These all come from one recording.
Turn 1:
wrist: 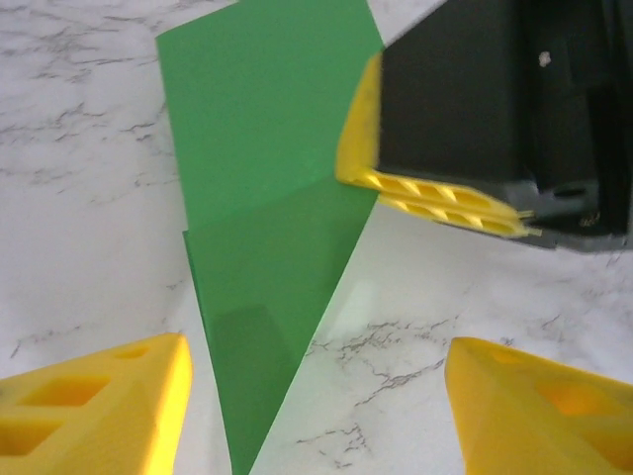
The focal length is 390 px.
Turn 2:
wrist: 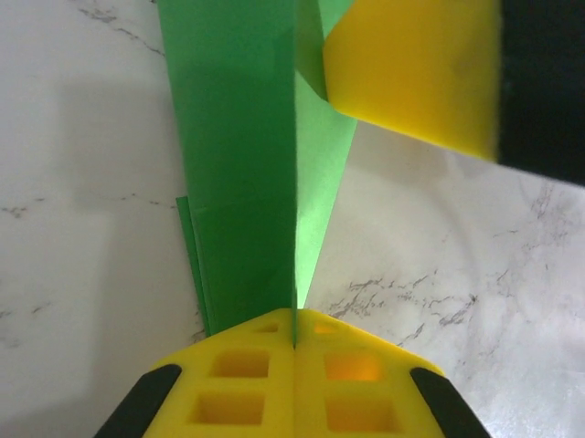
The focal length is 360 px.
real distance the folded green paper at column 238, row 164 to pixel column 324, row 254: 1.5 in
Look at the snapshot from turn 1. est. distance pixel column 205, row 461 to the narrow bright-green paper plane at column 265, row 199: 4.0 in
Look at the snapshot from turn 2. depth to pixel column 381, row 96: 2.4 in
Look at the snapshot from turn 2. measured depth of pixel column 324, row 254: 4.2 in
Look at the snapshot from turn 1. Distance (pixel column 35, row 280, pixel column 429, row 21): 6.6 in
